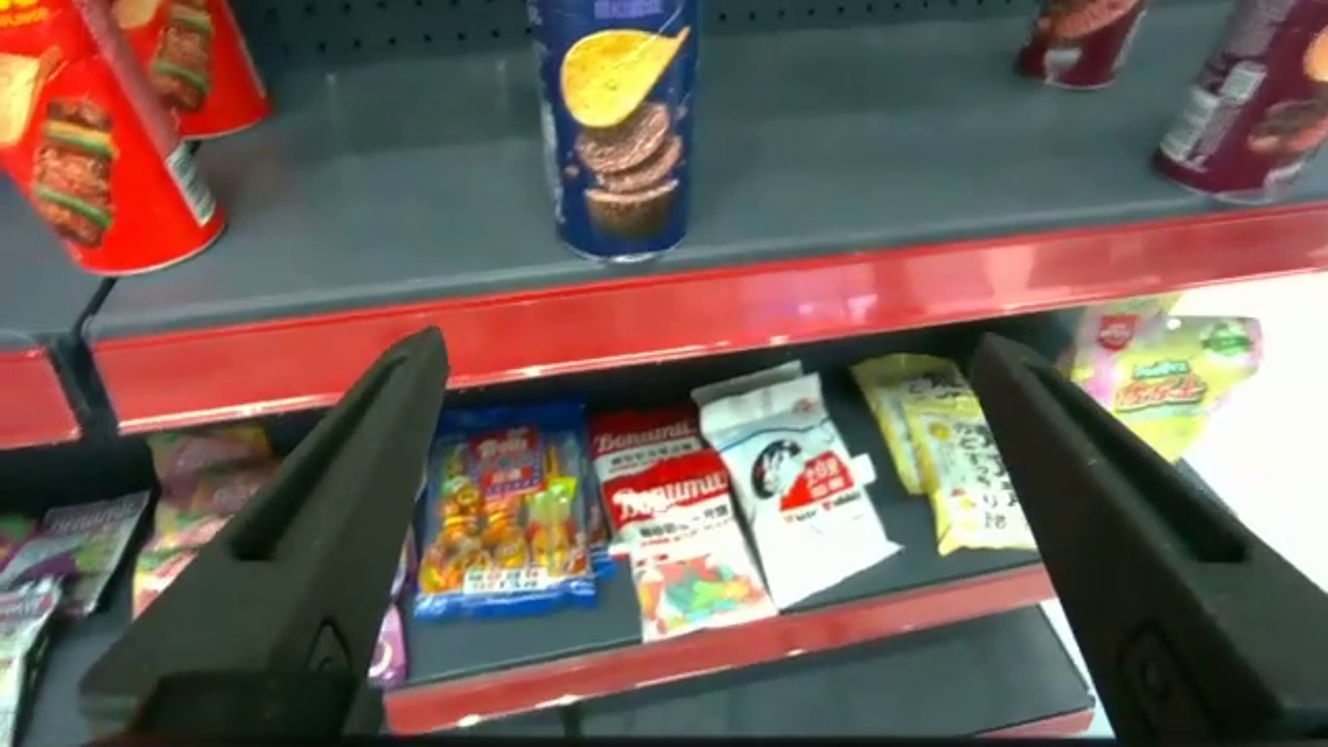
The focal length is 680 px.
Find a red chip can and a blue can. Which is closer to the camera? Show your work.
Red chip can: pixel (1241, 142), depth ≈ 34.9 cm
Blue can: pixel (615, 44), depth ≈ 24.8 cm
Comparison: 24.8 < 34.9
Closer: blue can
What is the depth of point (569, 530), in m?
0.644
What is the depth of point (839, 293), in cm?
32.7
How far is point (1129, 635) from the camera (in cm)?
8.4
